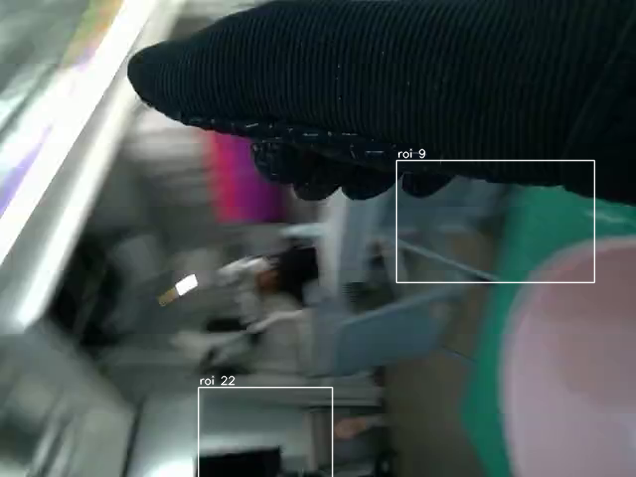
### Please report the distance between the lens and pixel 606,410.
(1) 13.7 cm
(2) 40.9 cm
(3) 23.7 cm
(3) 23.7 cm

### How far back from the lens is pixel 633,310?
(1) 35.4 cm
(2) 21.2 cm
(2) 21.2 cm

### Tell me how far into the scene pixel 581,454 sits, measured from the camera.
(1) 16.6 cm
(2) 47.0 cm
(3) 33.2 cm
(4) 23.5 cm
(4) 23.5 cm

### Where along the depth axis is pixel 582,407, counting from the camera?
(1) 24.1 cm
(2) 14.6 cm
(1) 24.1 cm

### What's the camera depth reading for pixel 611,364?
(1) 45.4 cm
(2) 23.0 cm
(2) 23.0 cm

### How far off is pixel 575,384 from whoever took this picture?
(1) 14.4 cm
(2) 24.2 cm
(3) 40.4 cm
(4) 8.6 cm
(2) 24.2 cm

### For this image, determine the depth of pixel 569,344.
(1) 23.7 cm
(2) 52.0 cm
(1) 23.7 cm

